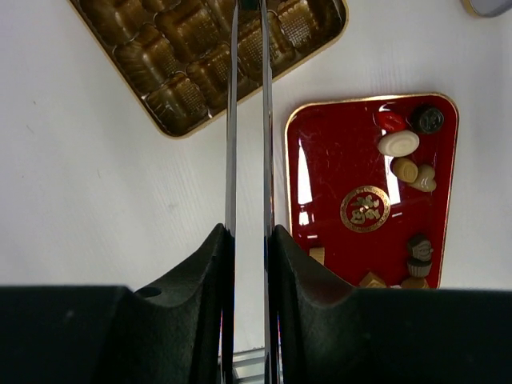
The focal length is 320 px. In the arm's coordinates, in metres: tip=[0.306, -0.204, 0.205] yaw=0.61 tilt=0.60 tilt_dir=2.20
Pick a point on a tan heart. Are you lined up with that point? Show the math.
Tan heart: at (424, 183)
Where the gripper would land if it went straight down: (254, 161)
Offset right in the picture ≈ 0.177 m
Offset up in the picture ≈ -0.020 m
Picture right, in the arm's axes = (cos(yaw), sin(yaw)) = (cos(0.61), sin(0.61)) = (0.820, 0.573)
Picture up, in the arm's axes = (-sin(yaw), cos(yaw)) = (-0.573, 0.820)
Move = offset right × picture right + offset up × picture up = 0.177 × (0.820, 0.573) + (-0.020) × (-0.573, 0.820) = (0.157, 0.085) m
New position = tip + move = (0.306, -0.204) + (0.157, 0.085) = (0.463, -0.119) m
Length of the move = √(0.157² + 0.085²) = 0.179 m
Lined up (within 0.02 m)? 0.179 ≥ 0.02, so no
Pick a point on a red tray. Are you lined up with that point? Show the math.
Red tray: at (334, 159)
Where the gripper would land if it went straight down: (254, 161)
Offset right in the picture ≈ 0.085 m
Offset up in the picture ≈ 0.003 m
Picture right, in the arm's axes = (cos(yaw), sin(yaw)) = (cos(0.61), sin(0.61)) = (0.820, 0.573)
Picture up, in the arm's axes = (-sin(yaw), cos(yaw)) = (-0.573, 0.820)
Move = offset right × picture right + offset up × picture up = 0.085 × (0.820, 0.573) + 0.003 × (-0.573, 0.820) = (0.068, 0.051) m
New position = tip + move = (0.306, -0.204) + (0.068, 0.051) = (0.374, -0.153) m
Length of the move = √(0.068² + 0.051²) = 0.085 m
Lined up (within 0.02 m)? 0.085 ≥ 0.02, so no
